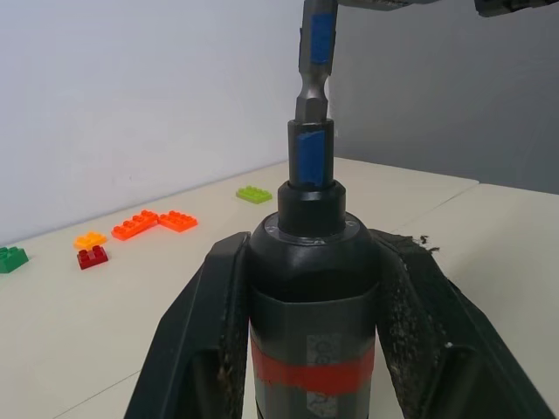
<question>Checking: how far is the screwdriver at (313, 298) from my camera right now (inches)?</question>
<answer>3.0 in</answer>
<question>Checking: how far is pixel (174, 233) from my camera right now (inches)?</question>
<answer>19.6 in</answer>
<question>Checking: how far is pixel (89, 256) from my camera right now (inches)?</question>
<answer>17.2 in</answer>
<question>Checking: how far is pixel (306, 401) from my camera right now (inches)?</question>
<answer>3.3 in</answer>
